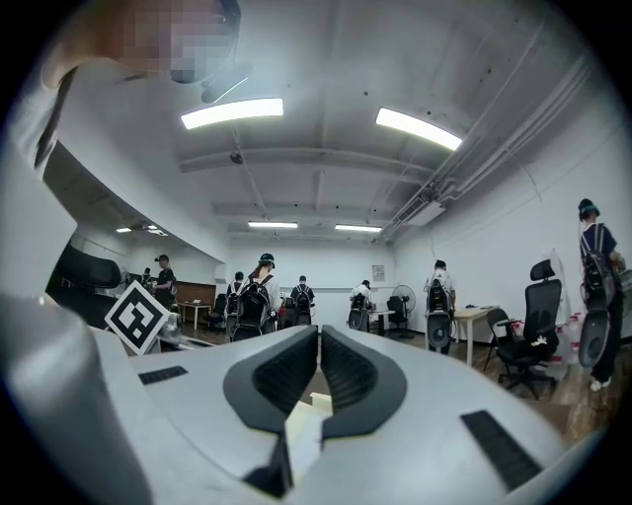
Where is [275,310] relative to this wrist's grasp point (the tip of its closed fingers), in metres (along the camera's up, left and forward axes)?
(-0.536, 0.458, 1.359)

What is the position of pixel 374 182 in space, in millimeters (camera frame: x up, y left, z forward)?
(1574, -1220, 3016)

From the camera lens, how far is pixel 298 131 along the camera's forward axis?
207.5 cm

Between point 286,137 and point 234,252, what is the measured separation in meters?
3.949

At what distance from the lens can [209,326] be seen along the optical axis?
12.535ft

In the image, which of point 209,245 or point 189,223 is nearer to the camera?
point 189,223

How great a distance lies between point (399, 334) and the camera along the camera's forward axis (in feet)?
11.631

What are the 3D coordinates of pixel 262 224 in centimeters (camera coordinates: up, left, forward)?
(71.6, 139.5, 345.1)

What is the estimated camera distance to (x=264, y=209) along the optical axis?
11.732 feet

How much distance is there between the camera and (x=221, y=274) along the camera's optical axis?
169.83 inches

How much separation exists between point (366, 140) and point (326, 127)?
2.493 feet

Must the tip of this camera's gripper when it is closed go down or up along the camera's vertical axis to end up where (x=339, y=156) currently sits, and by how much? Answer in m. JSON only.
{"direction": "up", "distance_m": 1.846}

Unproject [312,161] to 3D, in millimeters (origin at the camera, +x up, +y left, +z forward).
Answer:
(1670, 128, 2432)

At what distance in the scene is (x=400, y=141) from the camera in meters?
2.096

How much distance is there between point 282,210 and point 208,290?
359.2 cm

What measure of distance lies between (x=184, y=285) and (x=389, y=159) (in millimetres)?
6809

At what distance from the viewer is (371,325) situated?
3995 millimetres

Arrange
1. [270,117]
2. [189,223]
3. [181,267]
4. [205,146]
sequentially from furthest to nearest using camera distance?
[181,267] → [189,223] → [205,146] → [270,117]

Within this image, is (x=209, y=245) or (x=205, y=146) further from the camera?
(x=209, y=245)

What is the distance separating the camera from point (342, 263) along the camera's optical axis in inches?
190.17

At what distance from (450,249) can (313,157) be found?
348.1 centimetres

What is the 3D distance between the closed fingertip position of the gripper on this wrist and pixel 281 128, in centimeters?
290.5

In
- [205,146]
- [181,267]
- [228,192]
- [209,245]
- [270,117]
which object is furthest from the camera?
[181,267]

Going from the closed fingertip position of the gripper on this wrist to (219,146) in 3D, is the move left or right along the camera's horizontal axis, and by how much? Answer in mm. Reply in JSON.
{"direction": "left", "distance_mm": 1834}

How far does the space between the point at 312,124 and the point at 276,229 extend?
3.228 meters

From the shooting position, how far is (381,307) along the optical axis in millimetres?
4518

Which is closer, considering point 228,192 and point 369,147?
point 369,147
